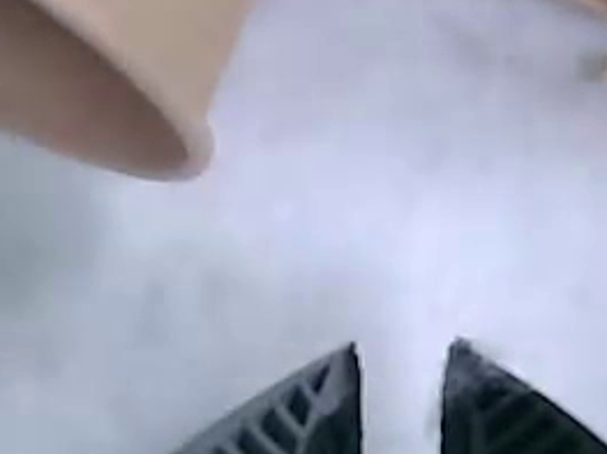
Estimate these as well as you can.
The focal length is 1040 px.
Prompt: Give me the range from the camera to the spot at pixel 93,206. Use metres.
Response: The spot at pixel 93,206 sits about 0.144m away.

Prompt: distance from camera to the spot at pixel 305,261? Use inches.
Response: 5.5in, roughly.

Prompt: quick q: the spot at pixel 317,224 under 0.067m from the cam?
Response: No

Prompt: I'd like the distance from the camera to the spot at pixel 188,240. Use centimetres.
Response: About 14.2cm from the camera.

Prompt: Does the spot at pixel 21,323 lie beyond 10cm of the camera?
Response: Yes

